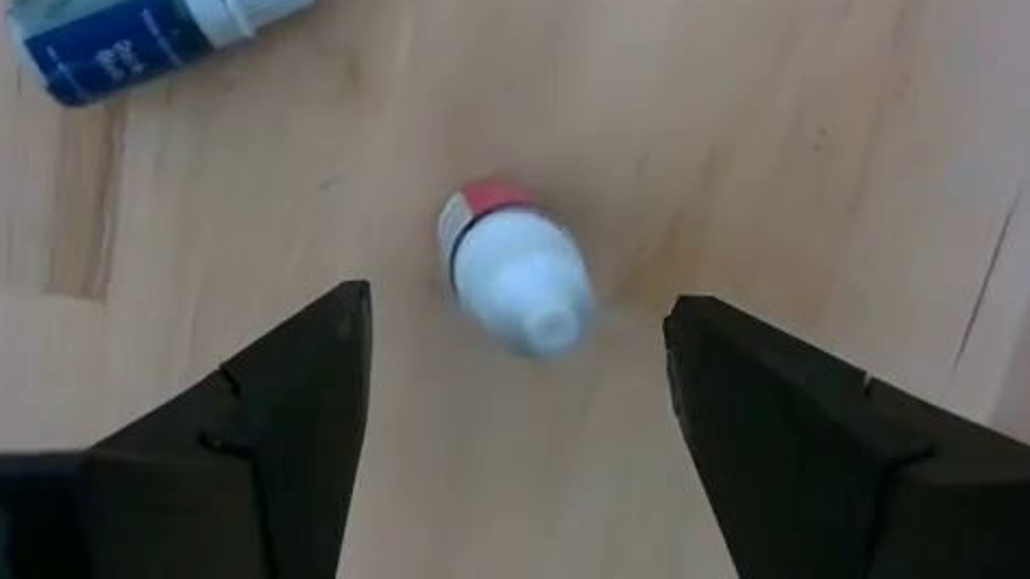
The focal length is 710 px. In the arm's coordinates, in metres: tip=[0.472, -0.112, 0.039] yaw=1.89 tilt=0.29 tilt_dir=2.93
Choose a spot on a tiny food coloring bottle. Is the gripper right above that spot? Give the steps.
Tiny food coloring bottle: pixel (510, 266)
Going straight down, the gripper lands at: (528, 316)
Gap right in the picture: about -0.006 m
Gap up in the picture: about 0.010 m
Picture right, in the arm's axes = (cos(yaw), sin(yaw)) = (cos(1.89), sin(1.89)) = (-0.314, 0.949)
Picture up, in the arm's axes = (-sin(yaw), cos(yaw)) = (-0.949, -0.314)
Move = gap right * picture right + gap up * picture up = -0.006 * (-0.314, 0.949) + 0.010 * (-0.949, -0.314) = (-0.008, -0.009) m
Target = tip + move = (0.472, -0.112) + (-0.008, -0.009) = (0.464, -0.121) m
Distance to move = sqrt((-0.008)^2 + (-0.009)^2) = 0.012 m
Lined up (within 0.02 m)? 0.012 < 0.02, so yes
